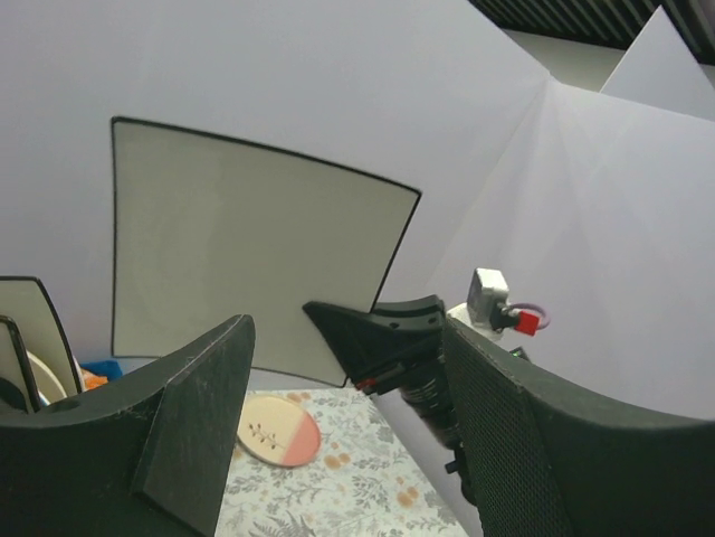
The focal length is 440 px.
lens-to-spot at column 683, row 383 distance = 0.736 meters
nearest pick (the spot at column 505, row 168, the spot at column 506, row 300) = the spot at column 506, row 300
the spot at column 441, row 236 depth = 1.137 meters
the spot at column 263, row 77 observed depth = 0.739 meters
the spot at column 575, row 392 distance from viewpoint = 0.084 meters
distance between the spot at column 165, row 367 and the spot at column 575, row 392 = 0.085 meters
